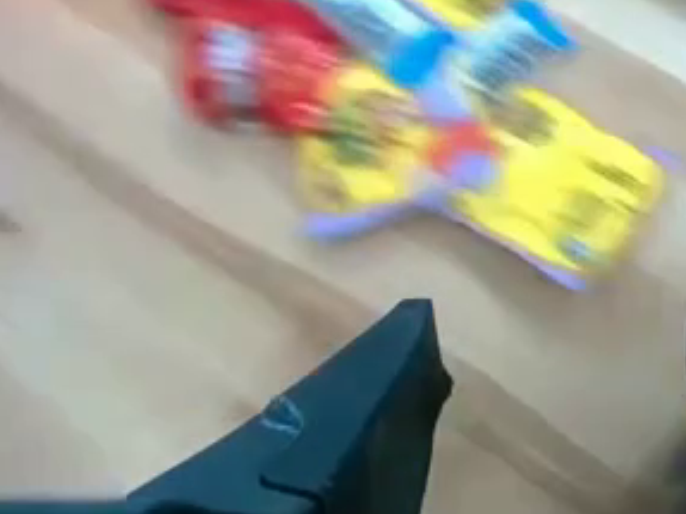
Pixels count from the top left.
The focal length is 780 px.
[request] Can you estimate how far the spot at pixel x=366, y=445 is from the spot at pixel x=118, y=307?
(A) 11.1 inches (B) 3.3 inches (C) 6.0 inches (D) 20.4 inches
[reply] (A) 11.1 inches
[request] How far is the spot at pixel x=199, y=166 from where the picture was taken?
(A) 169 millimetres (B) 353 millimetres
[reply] (B) 353 millimetres
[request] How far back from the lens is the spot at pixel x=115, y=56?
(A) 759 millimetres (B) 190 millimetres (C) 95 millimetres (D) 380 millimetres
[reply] (D) 380 millimetres
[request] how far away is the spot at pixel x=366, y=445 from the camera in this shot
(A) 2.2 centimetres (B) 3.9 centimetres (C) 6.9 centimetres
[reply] (C) 6.9 centimetres
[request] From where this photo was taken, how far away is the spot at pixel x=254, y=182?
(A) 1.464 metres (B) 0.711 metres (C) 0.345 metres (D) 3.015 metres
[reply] (C) 0.345 metres
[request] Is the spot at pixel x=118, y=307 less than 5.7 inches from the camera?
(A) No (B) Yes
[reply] (A) No
